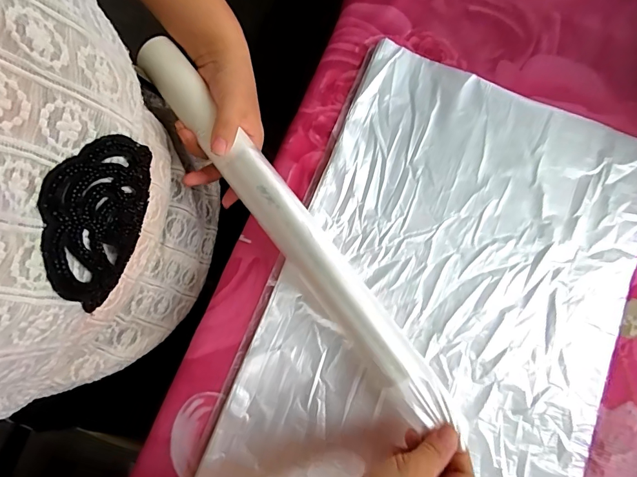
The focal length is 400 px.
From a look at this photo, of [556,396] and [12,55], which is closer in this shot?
[12,55]

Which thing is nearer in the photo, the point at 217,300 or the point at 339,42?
the point at 217,300

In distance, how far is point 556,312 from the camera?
36.1 centimetres

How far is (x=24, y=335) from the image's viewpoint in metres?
0.197

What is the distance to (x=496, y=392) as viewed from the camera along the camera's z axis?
1.138ft

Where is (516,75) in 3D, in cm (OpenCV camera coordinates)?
(19.4, -16.1, 40.2)

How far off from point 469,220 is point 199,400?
0.290 meters

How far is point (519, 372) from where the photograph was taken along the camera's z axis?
35.0cm

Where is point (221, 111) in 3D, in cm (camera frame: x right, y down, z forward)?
(-8.1, -10.4, 32.1)

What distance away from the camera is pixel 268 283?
0.357 metres

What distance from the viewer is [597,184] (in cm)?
38.7

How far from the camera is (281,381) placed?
1.113 feet

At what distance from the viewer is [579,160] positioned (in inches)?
15.25

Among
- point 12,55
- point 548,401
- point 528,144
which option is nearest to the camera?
point 12,55

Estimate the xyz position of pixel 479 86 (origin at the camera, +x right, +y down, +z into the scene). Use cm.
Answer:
(15.6, -14.8, 39.4)

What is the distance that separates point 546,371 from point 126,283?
1.188ft

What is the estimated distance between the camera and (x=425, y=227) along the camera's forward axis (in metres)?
0.371

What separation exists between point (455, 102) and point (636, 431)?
0.328 meters

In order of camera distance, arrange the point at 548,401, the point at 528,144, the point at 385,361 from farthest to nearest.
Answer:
1. the point at 528,144
2. the point at 548,401
3. the point at 385,361

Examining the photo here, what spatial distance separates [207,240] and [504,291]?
0.292 m

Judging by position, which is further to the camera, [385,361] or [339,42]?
[339,42]

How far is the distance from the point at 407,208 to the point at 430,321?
10.5cm

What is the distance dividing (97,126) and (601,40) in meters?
0.469
